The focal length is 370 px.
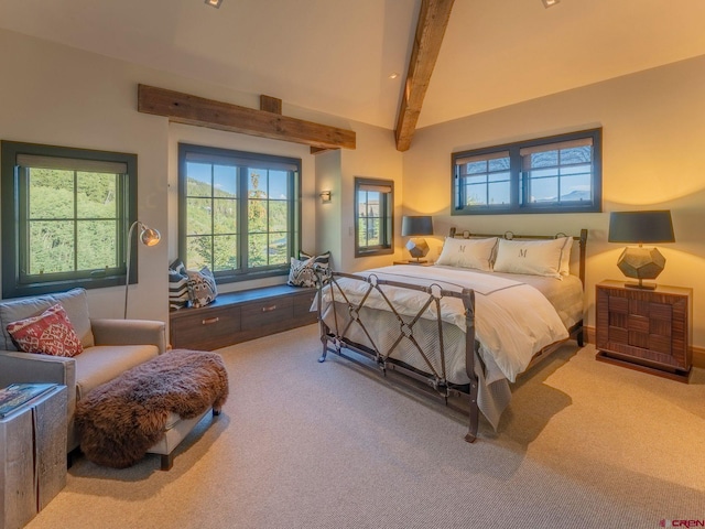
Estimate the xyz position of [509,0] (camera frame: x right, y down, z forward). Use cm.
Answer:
(149, -250, 348)

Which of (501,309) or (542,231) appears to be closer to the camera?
(501,309)

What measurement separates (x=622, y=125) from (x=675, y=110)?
1.37 feet

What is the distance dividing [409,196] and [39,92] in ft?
15.0

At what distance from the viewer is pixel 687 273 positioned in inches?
137

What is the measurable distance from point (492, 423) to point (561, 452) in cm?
41

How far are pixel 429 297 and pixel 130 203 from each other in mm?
2821

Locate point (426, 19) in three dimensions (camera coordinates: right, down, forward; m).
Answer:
(0.75, -2.48, 3.71)

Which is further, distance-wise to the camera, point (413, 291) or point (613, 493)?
point (413, 291)

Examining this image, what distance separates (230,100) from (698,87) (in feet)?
15.0

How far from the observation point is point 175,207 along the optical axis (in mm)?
4188

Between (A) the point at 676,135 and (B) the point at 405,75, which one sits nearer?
(A) the point at 676,135

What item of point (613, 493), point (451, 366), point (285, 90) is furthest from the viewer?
point (285, 90)

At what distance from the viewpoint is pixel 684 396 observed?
9.52ft

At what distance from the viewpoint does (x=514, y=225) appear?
4711 millimetres

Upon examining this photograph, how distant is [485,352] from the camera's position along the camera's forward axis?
229 centimetres

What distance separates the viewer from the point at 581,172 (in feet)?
13.7

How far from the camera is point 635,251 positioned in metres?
3.44

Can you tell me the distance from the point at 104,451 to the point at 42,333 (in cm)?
91

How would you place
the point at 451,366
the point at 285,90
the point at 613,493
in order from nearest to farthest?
1. the point at 613,493
2. the point at 451,366
3. the point at 285,90

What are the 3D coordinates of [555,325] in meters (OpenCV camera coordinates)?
(1.57, 0.47, 2.83)

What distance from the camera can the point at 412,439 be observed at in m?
2.36

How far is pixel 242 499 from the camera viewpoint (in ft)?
6.08
